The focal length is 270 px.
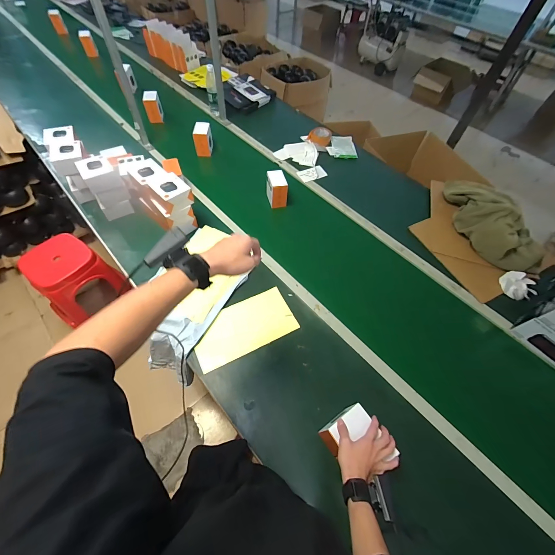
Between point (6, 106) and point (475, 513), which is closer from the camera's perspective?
point (475, 513)

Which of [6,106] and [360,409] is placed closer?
[360,409]

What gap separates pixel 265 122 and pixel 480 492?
5.458 ft

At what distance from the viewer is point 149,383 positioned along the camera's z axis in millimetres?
1272

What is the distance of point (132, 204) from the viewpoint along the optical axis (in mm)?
1010

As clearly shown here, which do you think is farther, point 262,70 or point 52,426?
point 262,70

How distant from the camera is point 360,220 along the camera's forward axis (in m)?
1.096

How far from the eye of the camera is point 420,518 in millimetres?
598

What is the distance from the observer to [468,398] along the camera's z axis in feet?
3.401

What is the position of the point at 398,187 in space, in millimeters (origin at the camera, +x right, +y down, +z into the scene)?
(513, -380, 1140)

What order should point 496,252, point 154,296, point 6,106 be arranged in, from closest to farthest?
point 154,296 → point 496,252 → point 6,106

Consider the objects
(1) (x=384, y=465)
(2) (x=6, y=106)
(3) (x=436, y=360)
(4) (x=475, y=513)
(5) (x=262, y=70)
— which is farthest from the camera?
(5) (x=262, y=70)

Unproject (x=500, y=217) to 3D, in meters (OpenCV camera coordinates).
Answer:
(0.794, -0.212, 0.957)

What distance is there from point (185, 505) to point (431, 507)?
56.5 centimetres

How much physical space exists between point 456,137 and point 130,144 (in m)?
2.442

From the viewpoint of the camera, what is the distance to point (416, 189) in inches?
45.63

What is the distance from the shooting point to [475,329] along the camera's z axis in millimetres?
932

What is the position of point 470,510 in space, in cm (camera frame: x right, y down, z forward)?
(44.0, 53.3, 61.4)

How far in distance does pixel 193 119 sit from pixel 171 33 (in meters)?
0.738

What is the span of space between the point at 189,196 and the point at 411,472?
100.0 cm

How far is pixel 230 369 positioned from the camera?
0.750m

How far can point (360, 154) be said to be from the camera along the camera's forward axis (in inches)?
51.08

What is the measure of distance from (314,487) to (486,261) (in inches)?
37.36
